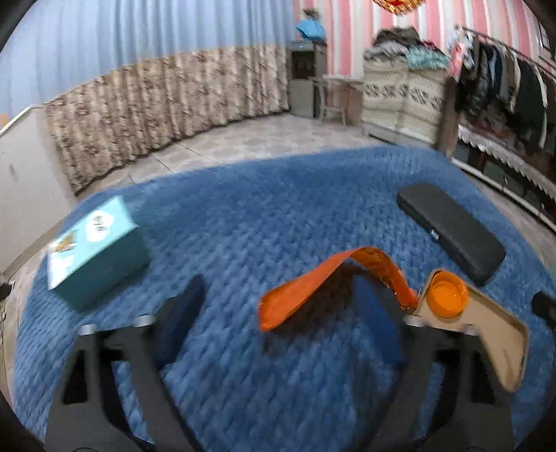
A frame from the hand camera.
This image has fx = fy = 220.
Locate the blue blanket and estimate the distance from the camera (mm).

(243, 225), 216 mm

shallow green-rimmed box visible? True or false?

False.

